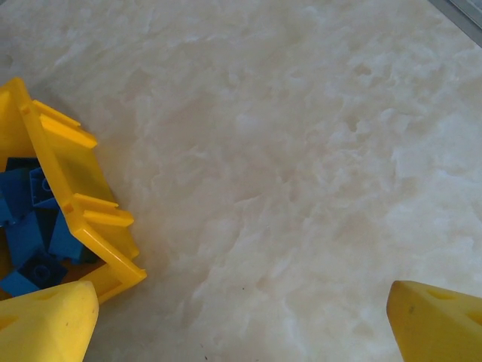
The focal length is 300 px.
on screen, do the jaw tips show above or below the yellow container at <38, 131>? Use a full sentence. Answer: The jaw tips appear below the yellow container at <38, 131> in the shot.
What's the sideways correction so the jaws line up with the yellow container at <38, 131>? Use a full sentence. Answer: To be in line with the yellow container at <38, 131>, the fingertips should slide 14.9 centimetres to the left.
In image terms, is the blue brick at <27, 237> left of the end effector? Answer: Yes.
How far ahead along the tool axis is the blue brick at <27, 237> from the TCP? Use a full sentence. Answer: Looking down the gripper's axis, the fingertips are behind the blue brick at <27, 237> by 13.5 centimetres.
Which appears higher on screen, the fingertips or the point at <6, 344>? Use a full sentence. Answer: In the image, the fingertips appear higher than the point at <6, 344>.
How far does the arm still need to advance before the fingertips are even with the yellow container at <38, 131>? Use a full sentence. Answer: The yellow container at <38, 131> lies ahead of the gripper tips, along the gripper axis, by 14.2 centimetres.
